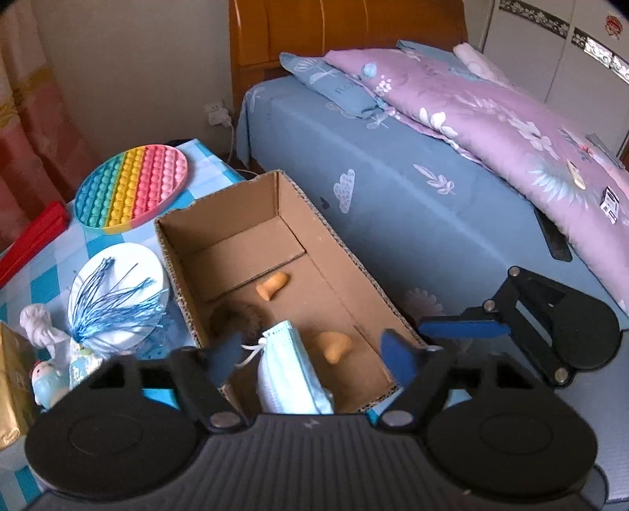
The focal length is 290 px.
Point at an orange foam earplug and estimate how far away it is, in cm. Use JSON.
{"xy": [271, 285], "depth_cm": 28.2}
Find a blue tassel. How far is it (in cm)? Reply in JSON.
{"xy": [118, 295], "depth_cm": 19.4}
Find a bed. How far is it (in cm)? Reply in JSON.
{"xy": [433, 204], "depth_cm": 57.5}
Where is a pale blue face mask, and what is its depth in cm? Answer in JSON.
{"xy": [291, 374], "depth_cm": 19.8}
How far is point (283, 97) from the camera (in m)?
0.844
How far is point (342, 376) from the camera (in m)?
0.239
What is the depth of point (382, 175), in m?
0.640
